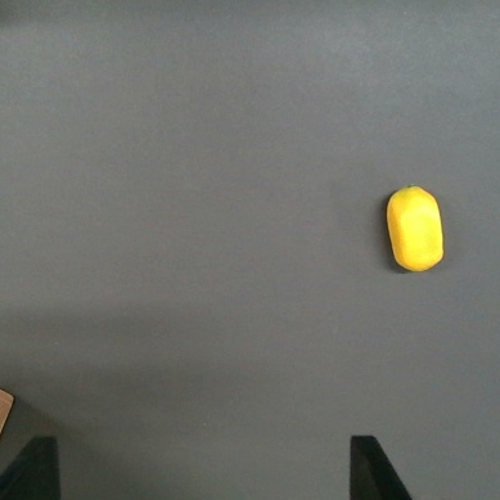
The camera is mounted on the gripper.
Prompt: If you measured the yellow lemon with a tape, what would you get along its longest side, in cm? Answer in JSON.
Response: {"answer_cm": 7.9}

Prompt: The yellow lemon: how wide, in cm? Answer in JSON.
Response: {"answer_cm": 4.5}

Prompt: Tell me the distance from the camera to the yellow lemon. (Unit: cm) Answer in JSON.
Response: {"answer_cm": 45.3}

